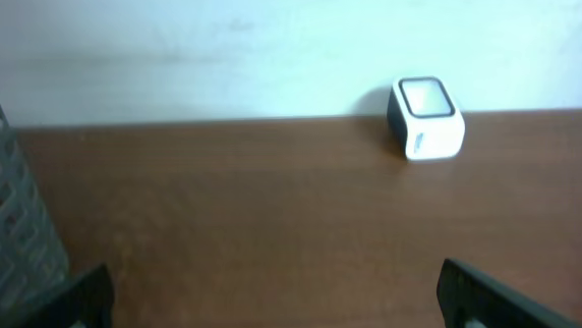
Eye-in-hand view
Q: Depth estimate for the point at (496,171), please. Reply in plain English.
A: The camera is 50.5 centimeters from the point at (496,171).
Q: Check whether the point at (394,236) lies at a greater depth than the point at (76,107). (yes/no)
A: No.
Q: What depth would a depth sensor at the camera report for the point at (360,279)? Reply in plain English.
A: Approximately 36.5 centimeters.
Q: In three-dimensional space, how far apart are the point at (496,171) and the point at (76,107)? Reply in plain English.
A: Straight line: 72.6 centimeters.
Q: Compare the depth of the point at (561,280) and the point at (143,211); which is closer to the camera? Reply in plain English.
A: The point at (561,280), it seems.
Q: How far away from the viewer does the point at (128,292) sit? Reply in plain English.
A: Close to 35.2 centimeters.
